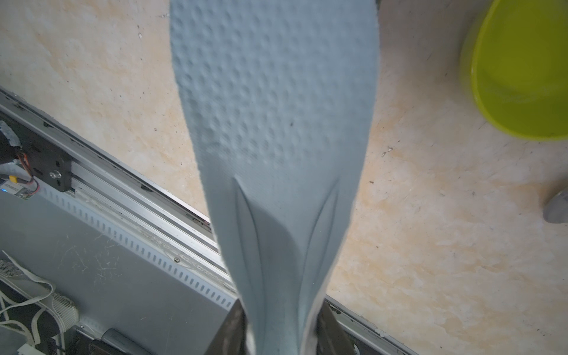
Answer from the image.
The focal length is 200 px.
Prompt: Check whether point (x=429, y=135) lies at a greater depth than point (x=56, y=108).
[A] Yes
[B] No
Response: [B] No

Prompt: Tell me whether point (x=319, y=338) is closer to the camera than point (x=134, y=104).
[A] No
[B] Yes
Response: [B] Yes

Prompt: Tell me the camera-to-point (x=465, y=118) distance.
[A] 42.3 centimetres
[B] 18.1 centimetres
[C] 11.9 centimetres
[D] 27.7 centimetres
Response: [B] 18.1 centimetres

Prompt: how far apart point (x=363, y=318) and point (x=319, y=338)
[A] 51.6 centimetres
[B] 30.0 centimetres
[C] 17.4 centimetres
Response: [B] 30.0 centimetres

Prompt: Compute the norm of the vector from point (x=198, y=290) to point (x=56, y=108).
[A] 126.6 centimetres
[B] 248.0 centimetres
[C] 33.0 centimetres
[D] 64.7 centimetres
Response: [C] 33.0 centimetres

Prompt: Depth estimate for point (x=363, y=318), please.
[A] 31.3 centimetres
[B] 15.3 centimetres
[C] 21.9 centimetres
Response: [A] 31.3 centimetres

